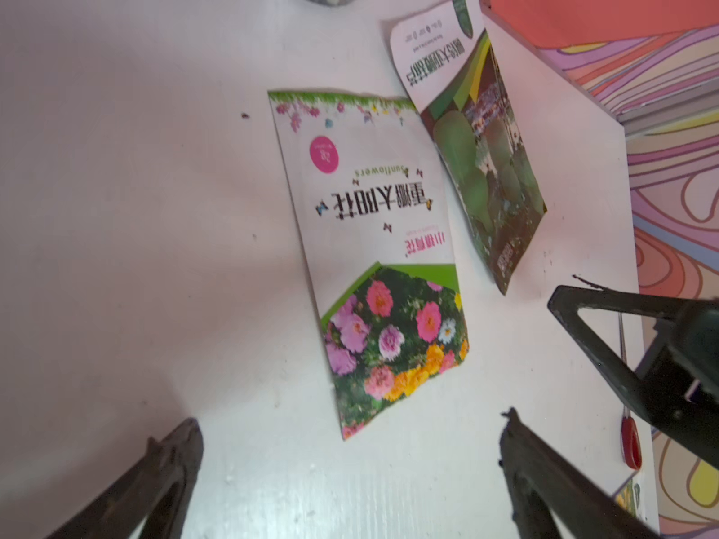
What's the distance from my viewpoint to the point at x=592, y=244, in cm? 35.6 cm
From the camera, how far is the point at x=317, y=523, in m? 0.130 m
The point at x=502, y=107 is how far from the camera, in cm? 23.9 cm
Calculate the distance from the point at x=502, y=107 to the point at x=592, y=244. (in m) 0.213 m
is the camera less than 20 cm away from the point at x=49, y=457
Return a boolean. True
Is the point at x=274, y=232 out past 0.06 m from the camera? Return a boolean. True
